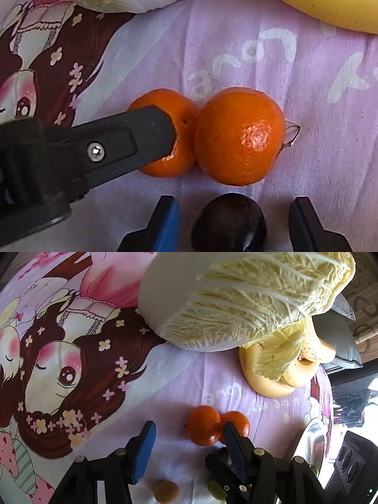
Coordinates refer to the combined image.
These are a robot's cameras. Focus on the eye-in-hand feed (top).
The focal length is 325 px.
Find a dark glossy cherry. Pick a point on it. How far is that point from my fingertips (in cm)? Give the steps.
Where the fingertips would meet: pixel (233, 208), depth ≈ 12.9 cm
Dark glossy cherry: pixel (229, 238), depth ≈ 11.0 cm
Ahead = object depth − fingertip depth = 11.0 − 12.9 = -1.9 cm
Right of the fingertips ≈ -0.2 cm
Down from the fingertips ≈ 0.6 cm
Distance = √(ahead² + right² + down²) = √((-1.9)² + (-0.2)² + 0.6²) = 2.0 cm
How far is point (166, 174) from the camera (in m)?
0.130
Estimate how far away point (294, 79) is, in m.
0.139
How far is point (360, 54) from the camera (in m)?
0.132
